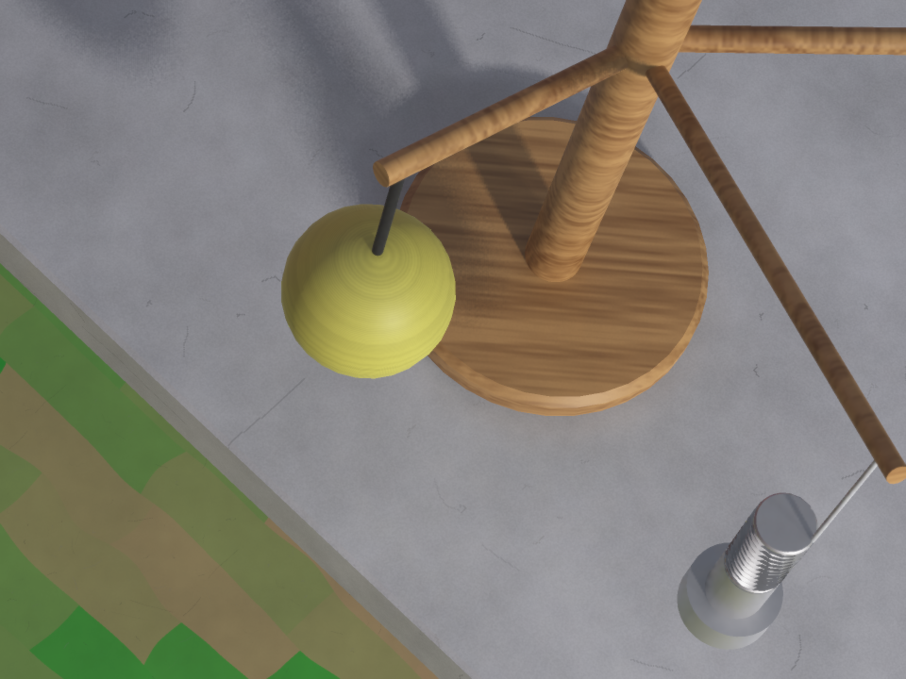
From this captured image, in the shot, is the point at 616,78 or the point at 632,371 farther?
the point at 632,371

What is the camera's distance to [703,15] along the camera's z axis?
1072mm

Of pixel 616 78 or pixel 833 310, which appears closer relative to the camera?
pixel 616 78

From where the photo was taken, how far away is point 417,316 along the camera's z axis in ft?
2.89

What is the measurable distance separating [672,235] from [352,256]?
0.589ft

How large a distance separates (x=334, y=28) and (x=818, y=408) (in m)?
0.23

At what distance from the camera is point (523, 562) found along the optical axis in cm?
97.3

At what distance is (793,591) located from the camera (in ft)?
3.23

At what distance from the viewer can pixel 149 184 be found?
100.9cm

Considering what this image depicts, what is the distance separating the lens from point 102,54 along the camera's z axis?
1027mm

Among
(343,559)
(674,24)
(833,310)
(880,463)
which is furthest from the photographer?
(833,310)

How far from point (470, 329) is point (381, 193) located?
6.8 centimetres

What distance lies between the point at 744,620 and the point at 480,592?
129mm

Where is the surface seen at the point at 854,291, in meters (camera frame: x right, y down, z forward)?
(0.150, -0.018, 1.034)

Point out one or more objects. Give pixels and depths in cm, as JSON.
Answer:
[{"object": "bolt", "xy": [746, 574], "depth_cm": 83.4}]

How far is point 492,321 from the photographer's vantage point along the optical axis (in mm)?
992

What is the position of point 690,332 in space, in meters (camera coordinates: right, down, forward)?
(0.086, -0.003, 1.004)

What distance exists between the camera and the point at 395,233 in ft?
2.90
